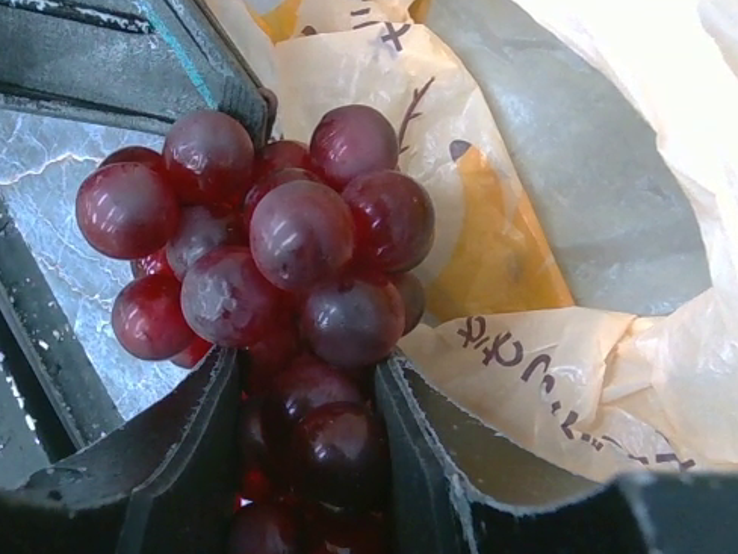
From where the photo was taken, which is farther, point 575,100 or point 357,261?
point 575,100

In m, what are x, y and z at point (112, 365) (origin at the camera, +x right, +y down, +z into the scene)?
(-0.094, 0.032, 0.231)

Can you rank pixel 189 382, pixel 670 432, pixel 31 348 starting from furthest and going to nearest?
pixel 31 348 > pixel 670 432 > pixel 189 382

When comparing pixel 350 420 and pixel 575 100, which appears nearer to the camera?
pixel 350 420

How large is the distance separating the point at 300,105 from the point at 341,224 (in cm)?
8.4

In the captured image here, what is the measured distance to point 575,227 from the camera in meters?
0.184

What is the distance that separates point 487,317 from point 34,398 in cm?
18.1

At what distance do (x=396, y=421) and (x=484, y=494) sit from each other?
3.5 centimetres

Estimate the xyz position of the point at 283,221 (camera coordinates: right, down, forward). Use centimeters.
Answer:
(-1.5, -1.0, 11.6)

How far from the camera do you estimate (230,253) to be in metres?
0.130

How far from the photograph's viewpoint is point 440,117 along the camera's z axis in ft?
0.623

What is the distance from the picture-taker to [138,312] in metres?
0.141

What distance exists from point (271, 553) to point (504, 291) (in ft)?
0.316

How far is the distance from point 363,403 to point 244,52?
10.0 cm

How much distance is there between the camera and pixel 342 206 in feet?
0.405

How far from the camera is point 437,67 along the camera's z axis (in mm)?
192

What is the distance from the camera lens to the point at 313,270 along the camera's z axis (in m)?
0.118

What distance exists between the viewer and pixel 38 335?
25.6 cm

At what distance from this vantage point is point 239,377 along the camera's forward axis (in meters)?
0.121

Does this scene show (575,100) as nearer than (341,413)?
No

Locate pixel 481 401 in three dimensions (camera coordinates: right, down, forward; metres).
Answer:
(0.029, 0.032, 0.171)

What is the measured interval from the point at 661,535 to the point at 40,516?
0.036m

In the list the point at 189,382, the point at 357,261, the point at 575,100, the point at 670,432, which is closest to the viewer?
the point at 189,382
